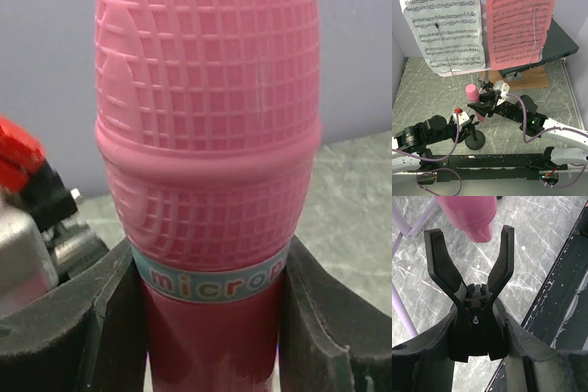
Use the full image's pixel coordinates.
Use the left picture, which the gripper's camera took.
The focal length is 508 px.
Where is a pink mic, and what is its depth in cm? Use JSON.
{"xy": [204, 134], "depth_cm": 8.4}
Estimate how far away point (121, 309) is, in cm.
9.7
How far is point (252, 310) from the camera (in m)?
0.107
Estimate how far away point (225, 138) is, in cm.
8.4
